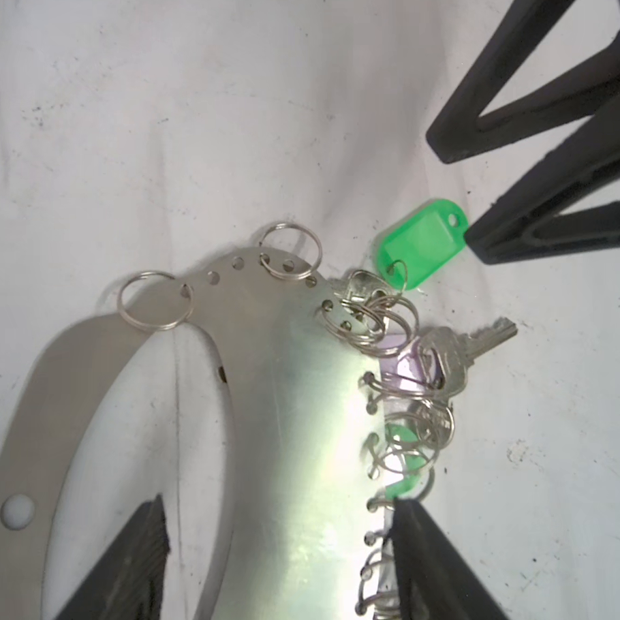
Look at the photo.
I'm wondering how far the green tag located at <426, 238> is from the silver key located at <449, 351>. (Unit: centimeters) ~4.3 cm
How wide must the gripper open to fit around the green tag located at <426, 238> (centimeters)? ~2.2 cm
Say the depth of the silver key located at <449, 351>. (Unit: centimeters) ~18.2 cm
